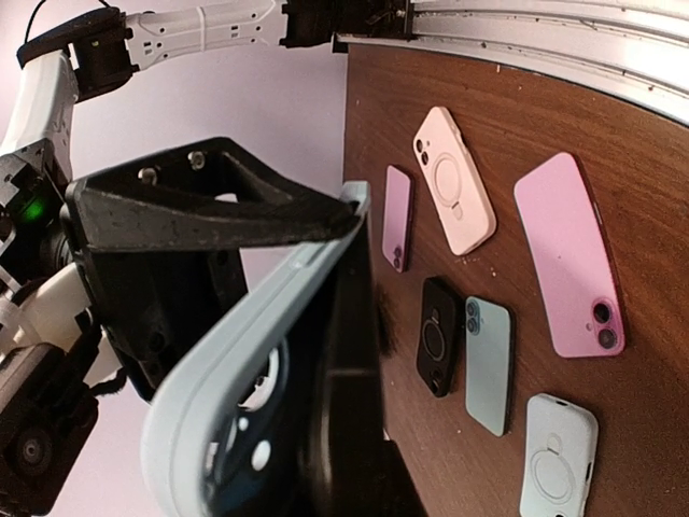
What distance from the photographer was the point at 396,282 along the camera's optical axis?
559 mm

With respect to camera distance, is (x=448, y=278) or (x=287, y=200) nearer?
(x=287, y=200)

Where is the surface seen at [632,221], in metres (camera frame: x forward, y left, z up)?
(0.181, -0.175, 0.030)

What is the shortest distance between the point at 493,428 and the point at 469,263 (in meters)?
0.180

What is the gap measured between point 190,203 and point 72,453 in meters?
0.095

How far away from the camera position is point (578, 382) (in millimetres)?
238

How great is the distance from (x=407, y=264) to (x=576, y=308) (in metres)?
0.298

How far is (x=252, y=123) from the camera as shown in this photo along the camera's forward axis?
2.184 feet

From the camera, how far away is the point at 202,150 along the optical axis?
4.65 inches

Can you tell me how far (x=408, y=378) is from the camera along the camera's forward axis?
57.0 cm

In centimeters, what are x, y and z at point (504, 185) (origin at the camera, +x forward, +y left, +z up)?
(29.6, -13.2, 7.4)

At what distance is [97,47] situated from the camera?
0.273 meters

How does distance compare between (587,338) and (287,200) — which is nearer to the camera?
(287,200)

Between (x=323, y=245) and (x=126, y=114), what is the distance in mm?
713

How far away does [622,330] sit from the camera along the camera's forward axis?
0.635 ft

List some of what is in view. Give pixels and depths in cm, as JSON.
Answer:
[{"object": "black case", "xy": [438, 336], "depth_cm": 42.9}, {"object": "white case", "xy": [558, 458], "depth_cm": 24.6}, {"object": "teal phone", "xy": [490, 364], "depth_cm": 34.2}]

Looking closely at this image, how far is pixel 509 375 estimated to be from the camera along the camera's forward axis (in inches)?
12.49

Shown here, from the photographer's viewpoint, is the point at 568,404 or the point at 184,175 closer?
the point at 184,175
